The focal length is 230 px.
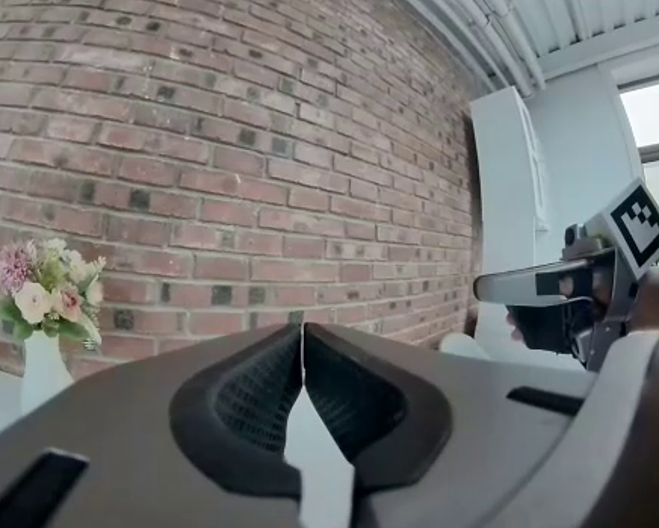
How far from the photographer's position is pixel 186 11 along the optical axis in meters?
0.286

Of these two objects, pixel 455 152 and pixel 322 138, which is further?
pixel 455 152

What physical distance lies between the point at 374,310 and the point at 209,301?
1.606 ft

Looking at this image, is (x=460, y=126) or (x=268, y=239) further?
(x=460, y=126)

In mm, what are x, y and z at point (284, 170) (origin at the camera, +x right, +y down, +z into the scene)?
(-107, -226, 514)

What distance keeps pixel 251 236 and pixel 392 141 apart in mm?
599

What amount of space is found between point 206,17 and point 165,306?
73.0 centimetres

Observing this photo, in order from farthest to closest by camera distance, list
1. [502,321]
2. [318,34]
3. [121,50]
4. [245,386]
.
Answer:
[502,321], [318,34], [121,50], [245,386]

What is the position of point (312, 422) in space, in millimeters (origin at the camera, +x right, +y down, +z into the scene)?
(-28, 336, 454)

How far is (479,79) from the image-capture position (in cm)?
136.7

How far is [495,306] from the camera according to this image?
1033 millimetres

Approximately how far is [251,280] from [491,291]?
17.50 inches

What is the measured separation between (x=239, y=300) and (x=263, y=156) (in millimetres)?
338

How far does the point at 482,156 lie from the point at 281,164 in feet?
3.654

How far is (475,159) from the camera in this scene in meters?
1.170

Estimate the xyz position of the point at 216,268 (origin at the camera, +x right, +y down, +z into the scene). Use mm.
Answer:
(-237, 16, 455)

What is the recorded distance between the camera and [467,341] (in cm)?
94.9

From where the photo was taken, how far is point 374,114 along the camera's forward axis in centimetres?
67.2

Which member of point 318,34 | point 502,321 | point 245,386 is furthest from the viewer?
point 502,321

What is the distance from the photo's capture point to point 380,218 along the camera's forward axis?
0.717 meters

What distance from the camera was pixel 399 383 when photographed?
63 millimetres

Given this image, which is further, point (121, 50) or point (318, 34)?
point (318, 34)

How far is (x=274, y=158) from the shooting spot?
0.494 meters
